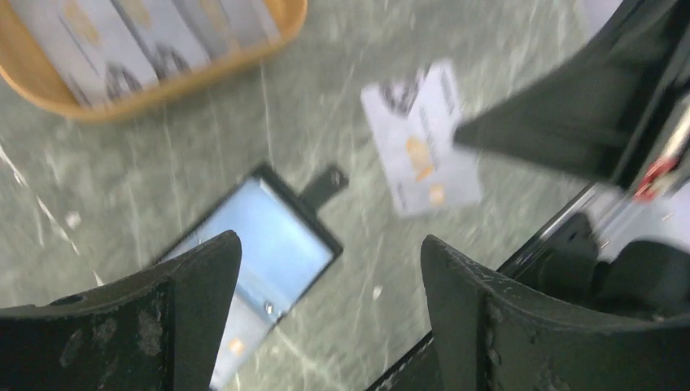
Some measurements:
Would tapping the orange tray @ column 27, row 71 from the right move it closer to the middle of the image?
no
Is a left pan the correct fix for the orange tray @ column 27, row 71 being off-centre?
yes
